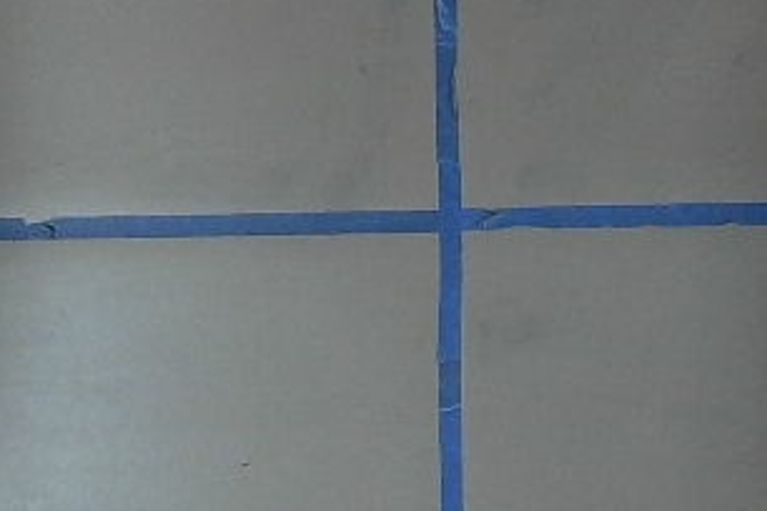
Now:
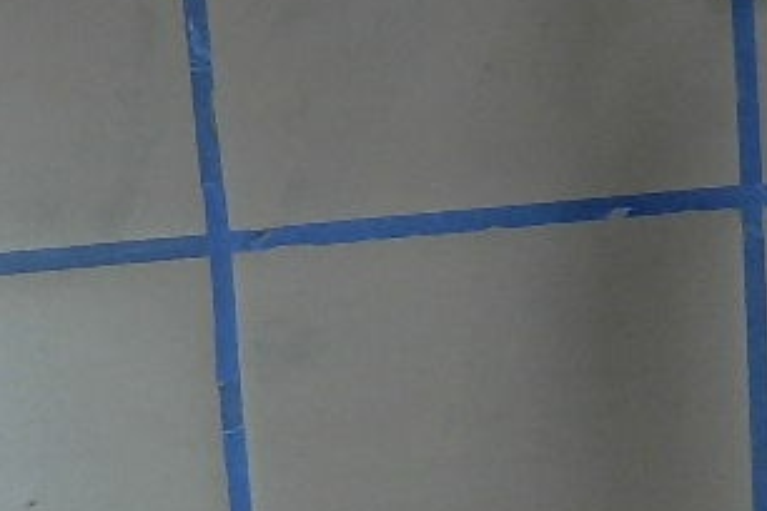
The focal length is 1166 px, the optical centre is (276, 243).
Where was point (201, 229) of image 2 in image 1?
[434, 204]
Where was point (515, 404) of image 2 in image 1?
[738, 404]
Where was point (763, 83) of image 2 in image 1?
out of view
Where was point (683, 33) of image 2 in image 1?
out of view
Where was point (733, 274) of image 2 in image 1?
out of view
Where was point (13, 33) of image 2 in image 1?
out of view
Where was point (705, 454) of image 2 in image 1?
out of view
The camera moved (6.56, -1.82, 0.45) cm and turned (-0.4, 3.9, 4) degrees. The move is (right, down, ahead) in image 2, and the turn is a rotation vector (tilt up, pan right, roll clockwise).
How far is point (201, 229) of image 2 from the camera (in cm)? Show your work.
In image 1: (434, 204)
Lens distortion: small
With the camera's turn undone = (434, 204) rotated by (0.4, -3.9, -4) degrees = (351, 188)
Parallax in x = 351 - 201 = 150 px
Pixels from centre = 351 - 276 = 75 px
Depth = (focal length * move right - pixels from centre * move ahead) / parallax = (1166 * 6.56 - 75 * 0.45) / 150 = (7648.96 - 33.75) / 150 = 7615.21 / 150 = 50.8 cm
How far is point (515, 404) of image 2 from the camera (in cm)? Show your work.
In image 1: (738, 404)
Lens distortion: small
With the camera's turn undone = (738, 404) rotated by (0.4, -3.9, -4) degrees = (658, 363)
Parallax in x = 658 - 515 = 143 px
Pixels from centre = 658 - 276 = 382 px
Depth = (focal length * move right - pixels from centre * move ahead) / parallax = (1166 * 6.56 - 382 * 0.45) / 143 = (7648.96 - 171.9) / 143 = 7477.06 / 143 = 52.3 cm
